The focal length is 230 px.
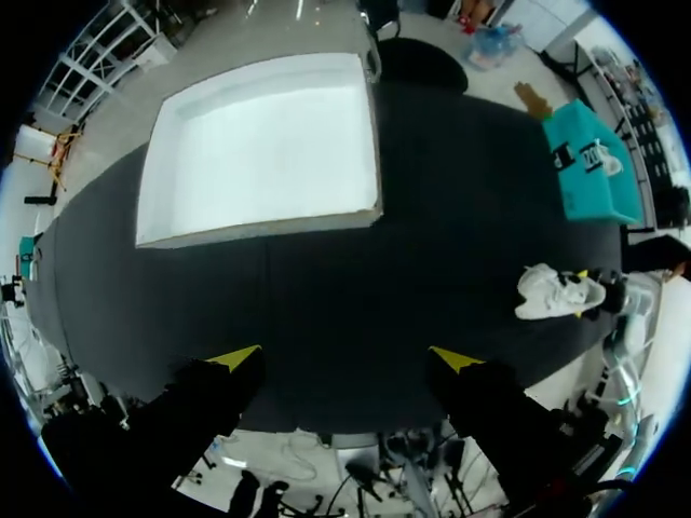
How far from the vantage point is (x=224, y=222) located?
34.7 cm

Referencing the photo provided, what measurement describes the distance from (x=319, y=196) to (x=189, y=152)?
30.0cm

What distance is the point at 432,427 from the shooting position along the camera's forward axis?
943mm

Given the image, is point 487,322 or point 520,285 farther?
point 487,322

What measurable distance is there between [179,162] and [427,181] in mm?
483

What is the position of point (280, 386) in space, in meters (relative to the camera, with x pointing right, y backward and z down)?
(-0.121, -0.362, 0.223)

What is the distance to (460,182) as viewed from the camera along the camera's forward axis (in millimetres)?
351

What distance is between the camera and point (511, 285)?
360 millimetres

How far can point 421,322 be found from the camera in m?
0.360

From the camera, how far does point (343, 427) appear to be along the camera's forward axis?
36.9 centimetres

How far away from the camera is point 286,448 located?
3.841ft

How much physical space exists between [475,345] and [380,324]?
0.198m

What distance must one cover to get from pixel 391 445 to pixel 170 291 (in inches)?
49.26

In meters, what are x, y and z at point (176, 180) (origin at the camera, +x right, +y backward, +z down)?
(-0.342, -0.342, -0.169)

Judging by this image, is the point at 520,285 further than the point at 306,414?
No

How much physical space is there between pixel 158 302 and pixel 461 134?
2.286 ft

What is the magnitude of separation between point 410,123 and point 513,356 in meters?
0.518

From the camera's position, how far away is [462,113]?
0.346 metres

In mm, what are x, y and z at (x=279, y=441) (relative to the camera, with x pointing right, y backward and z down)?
(-463, -1169, 1221)

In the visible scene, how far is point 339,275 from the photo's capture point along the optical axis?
354 mm
